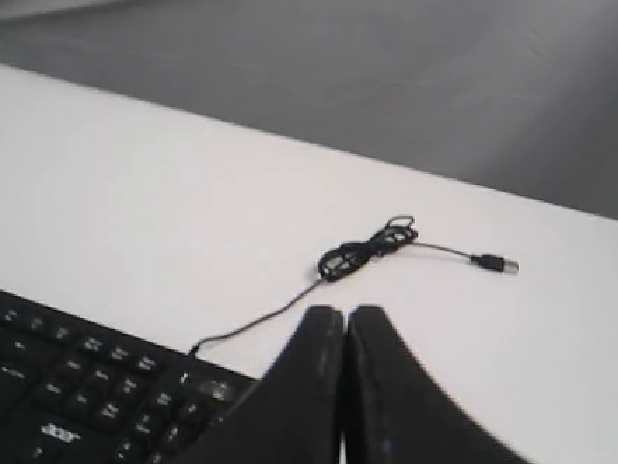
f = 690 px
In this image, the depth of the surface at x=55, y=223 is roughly 56.3 cm.
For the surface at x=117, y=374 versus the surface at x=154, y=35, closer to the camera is the surface at x=117, y=374.
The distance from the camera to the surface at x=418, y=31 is 98.6 cm.
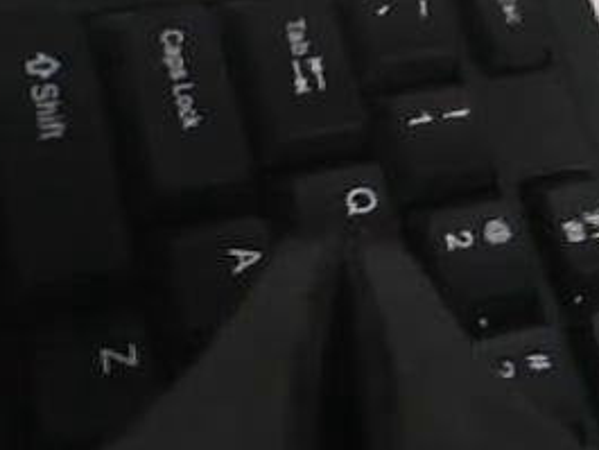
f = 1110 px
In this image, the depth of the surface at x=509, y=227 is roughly 16.4 cm.
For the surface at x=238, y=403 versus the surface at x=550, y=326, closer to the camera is the surface at x=238, y=403.
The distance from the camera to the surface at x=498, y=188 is 16.8 cm.
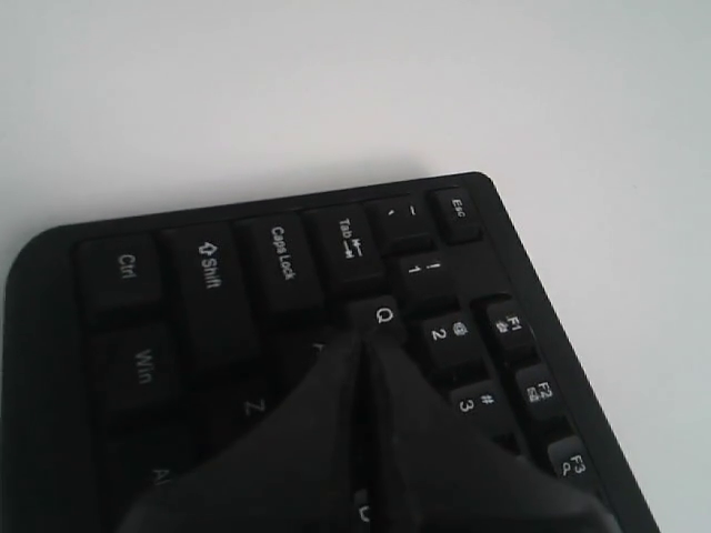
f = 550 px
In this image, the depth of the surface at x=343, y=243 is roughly 14.9 cm.
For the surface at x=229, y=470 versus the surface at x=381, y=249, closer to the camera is the surface at x=229, y=470.
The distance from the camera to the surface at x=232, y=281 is 13.6 cm.
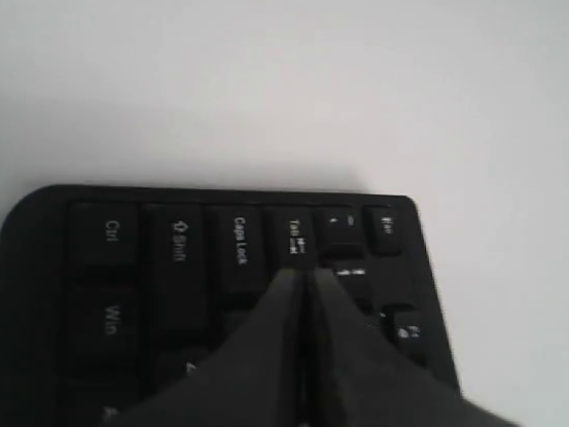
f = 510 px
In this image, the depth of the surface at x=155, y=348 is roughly 13.8 cm.
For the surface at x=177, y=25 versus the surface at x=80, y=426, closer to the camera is the surface at x=80, y=426.
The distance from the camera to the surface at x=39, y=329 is 13.1 cm.
